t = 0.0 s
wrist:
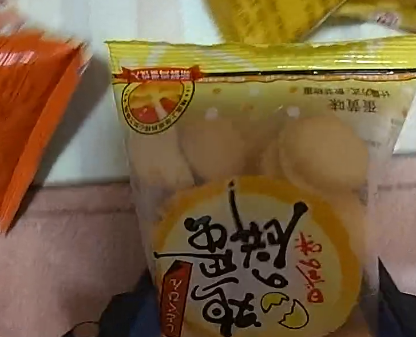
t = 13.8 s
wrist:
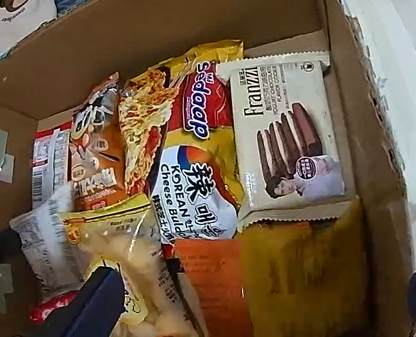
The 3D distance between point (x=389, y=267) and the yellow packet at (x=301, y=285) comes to 42 mm.
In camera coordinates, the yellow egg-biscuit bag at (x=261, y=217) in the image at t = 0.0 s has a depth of 83 mm.
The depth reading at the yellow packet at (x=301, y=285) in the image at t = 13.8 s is 154 mm.
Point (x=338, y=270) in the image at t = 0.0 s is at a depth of 80 mm.
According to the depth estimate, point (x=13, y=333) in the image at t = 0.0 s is 121 mm from the camera.
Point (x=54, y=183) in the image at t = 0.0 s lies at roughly 107 mm from the camera.
